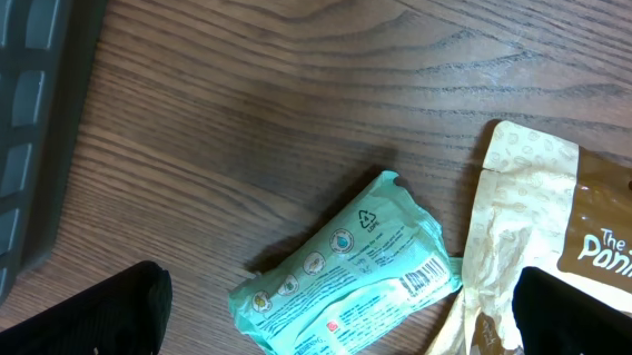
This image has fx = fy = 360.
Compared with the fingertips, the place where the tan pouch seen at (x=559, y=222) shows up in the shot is higher.
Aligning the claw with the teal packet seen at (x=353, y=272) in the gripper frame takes 0.9 cm right and 7.0 cm down.
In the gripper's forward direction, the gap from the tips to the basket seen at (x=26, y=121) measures 8.8 cm.
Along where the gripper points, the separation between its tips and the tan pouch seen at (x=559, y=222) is 7.0 cm.
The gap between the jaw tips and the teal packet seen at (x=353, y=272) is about 10.4 cm.
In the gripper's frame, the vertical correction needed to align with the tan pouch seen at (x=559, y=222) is 3.2 cm down.
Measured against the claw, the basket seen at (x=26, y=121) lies left.
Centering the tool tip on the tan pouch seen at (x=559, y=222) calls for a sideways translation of 10.7 cm right.
